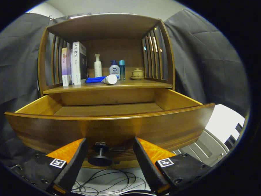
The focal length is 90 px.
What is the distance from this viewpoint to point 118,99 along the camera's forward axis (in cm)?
44.2

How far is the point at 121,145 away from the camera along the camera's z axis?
144mm

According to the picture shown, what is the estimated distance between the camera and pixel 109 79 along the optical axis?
1.059ft

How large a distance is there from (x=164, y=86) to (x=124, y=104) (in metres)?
0.208

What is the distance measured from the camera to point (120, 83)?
409mm

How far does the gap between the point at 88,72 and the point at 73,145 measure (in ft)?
1.952

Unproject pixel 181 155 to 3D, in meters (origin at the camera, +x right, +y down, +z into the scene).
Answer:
(0.060, 0.068, 0.072)

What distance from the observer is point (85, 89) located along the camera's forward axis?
0.973 feet

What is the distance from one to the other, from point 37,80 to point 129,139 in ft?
3.127

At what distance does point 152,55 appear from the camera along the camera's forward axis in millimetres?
498

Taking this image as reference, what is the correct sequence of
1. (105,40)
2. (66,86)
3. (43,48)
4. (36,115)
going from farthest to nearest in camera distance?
(105,40) > (66,86) > (43,48) > (36,115)

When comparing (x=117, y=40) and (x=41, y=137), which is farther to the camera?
(x=117, y=40)

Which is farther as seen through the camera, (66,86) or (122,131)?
(66,86)

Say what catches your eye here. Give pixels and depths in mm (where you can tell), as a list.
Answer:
- counter [138,84]: 333 mm
- knob [100,155]
- blue-capped bottle [114,70]: 515 mm
- white pump bottle [98,65]: 499 mm

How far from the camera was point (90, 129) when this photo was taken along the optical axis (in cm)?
12.4

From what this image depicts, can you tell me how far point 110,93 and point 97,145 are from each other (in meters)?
0.319

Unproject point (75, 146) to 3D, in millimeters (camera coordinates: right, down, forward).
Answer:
(-72, 76, 96)

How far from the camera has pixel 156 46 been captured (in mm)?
444
